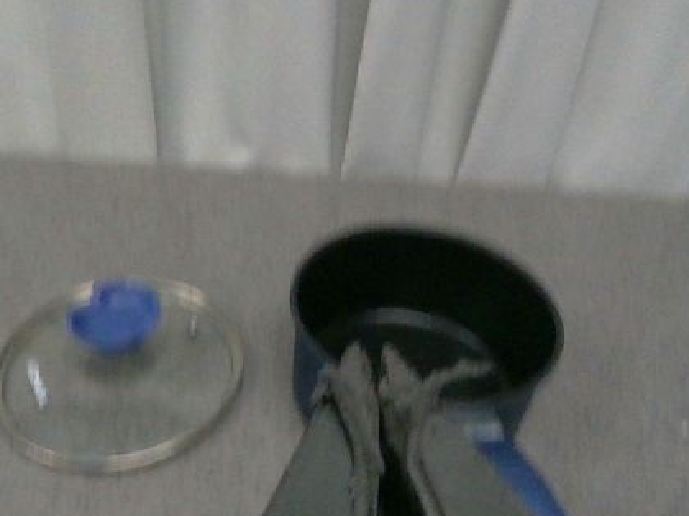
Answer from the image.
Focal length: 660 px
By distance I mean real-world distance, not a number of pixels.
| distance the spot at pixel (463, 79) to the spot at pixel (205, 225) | 29.3 cm |
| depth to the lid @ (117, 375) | 44.9 cm |
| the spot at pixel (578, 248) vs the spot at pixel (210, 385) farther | the spot at pixel (578, 248) |
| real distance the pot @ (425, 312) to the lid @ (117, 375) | 23.3 cm |
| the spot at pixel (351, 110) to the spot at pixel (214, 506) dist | 40.8 cm |
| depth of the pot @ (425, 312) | 51.1 cm |
